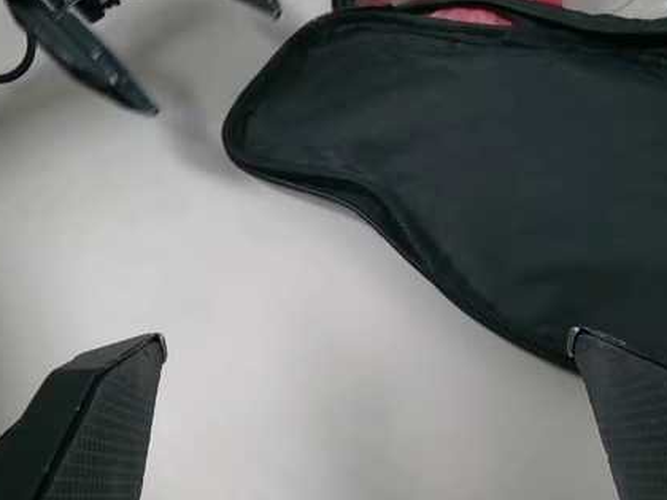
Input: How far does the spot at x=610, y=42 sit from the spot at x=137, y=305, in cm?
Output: 23.3
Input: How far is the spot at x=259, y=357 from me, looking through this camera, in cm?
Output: 21.7
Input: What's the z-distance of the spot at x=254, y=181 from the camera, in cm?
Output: 27.3
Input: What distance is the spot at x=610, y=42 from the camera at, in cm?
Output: 28.8
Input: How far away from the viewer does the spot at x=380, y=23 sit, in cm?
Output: 32.0
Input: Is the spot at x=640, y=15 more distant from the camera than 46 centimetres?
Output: no
